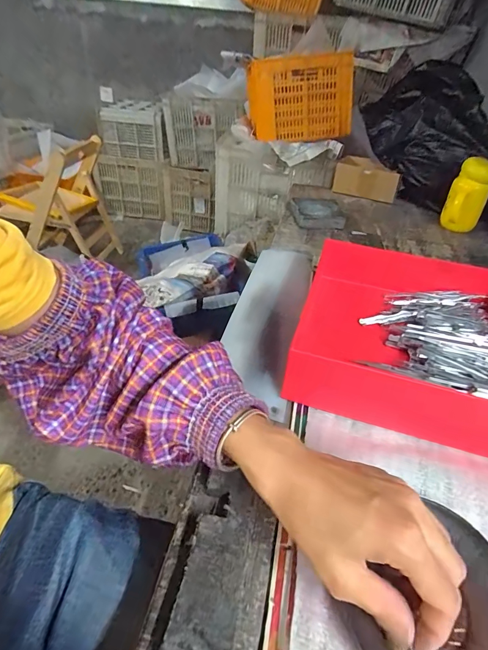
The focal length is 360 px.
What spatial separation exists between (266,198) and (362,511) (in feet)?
4.115

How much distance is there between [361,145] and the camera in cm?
124.3

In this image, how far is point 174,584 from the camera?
0.818ft

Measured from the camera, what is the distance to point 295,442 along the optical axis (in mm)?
251

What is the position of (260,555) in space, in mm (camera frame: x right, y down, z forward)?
(12, 162, 264)

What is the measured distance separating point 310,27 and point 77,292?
1.658 meters

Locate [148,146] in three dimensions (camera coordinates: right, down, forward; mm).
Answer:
(-506, -956, 1883)

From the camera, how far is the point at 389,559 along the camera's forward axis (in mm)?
198

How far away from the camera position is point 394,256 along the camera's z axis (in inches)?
19.44

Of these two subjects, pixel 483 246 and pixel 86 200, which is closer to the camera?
pixel 483 246

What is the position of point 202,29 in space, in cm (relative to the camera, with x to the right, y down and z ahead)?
(-23.1, -162.2, 188.6)

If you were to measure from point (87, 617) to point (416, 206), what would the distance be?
911 mm

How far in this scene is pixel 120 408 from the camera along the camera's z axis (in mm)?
296

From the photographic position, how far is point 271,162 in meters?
1.268

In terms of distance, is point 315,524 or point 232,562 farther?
point 232,562

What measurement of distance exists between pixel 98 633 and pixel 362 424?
0.262m

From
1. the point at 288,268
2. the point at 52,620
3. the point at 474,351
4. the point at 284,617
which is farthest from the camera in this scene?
the point at 288,268

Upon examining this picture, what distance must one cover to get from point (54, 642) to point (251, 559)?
15.1cm

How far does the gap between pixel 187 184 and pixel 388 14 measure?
1175mm

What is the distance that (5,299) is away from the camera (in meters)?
0.237

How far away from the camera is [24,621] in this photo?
27.8 centimetres

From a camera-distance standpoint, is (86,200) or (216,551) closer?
(216,551)

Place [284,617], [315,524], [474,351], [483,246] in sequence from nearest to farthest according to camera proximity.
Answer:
[315,524], [284,617], [474,351], [483,246]
